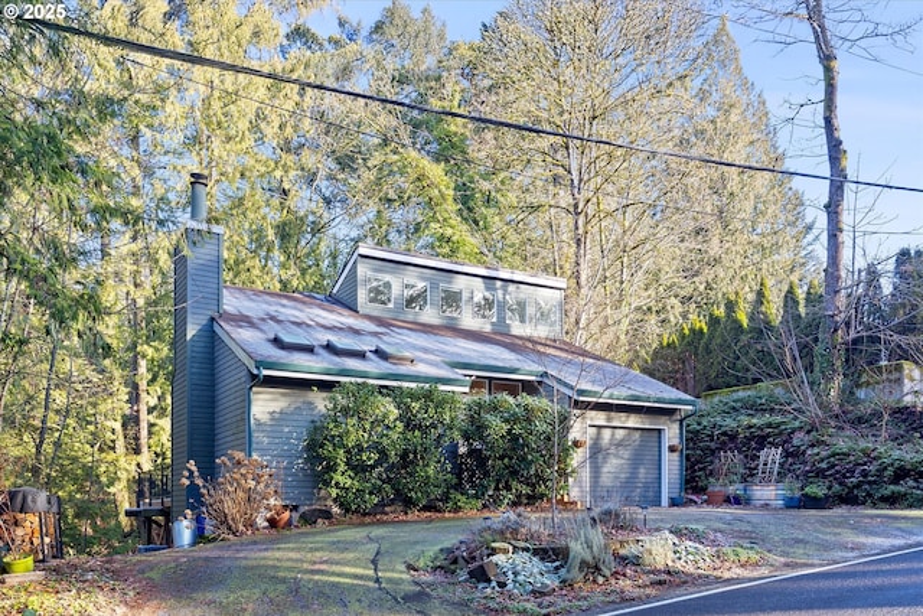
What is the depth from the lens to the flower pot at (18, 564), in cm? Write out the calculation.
Opposite edges: (3, 565), (34, 563)
True size across the line of sight ≈ 32.0 cm
Size in pixels = sqrt((34 - 3)^2 + (565 - 563)^2) = 31 px
Focal length ≈ 860 px
Depth = focal length * true size / size in pixels = 860 * 32.0 / 31 = 887.7 cm
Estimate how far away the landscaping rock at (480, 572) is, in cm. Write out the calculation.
Opposite edges: (466, 571), (497, 571)
True size across the line of sight ≈ 32.4 cm
Size in pixels = 497 - 466 = 31 px
Depth = focal length * true size / size in pixels = 860 * 32.4 / 31 = 898.8 cm
